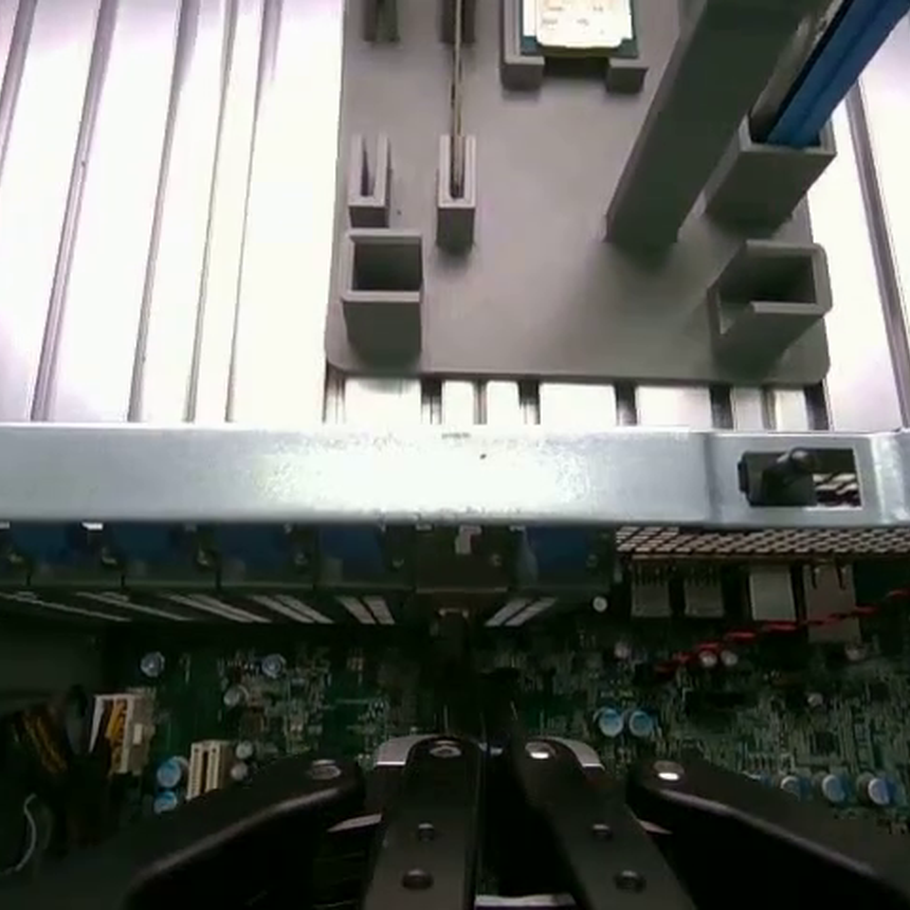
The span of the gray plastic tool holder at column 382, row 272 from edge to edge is 1.2 in.
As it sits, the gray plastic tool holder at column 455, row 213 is 1.1 in tall.
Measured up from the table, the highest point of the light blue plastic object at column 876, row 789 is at 0.9 in.
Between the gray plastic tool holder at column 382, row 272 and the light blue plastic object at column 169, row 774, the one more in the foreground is the light blue plastic object.
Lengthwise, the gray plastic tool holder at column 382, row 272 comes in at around 2.1 in.
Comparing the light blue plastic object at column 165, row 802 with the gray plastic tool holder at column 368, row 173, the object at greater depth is the gray plastic tool holder.
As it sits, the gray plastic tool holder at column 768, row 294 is 1.7 in tall.
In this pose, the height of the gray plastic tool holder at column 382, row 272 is 1.6 in.
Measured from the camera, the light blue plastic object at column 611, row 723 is 9.7 in away.
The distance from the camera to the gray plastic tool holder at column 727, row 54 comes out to 8.6 in.
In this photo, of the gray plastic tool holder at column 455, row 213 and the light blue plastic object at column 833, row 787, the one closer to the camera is the light blue plastic object.
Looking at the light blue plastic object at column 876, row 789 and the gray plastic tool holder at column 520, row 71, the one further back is the gray plastic tool holder.
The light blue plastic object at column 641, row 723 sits 9.8 in from the camera.
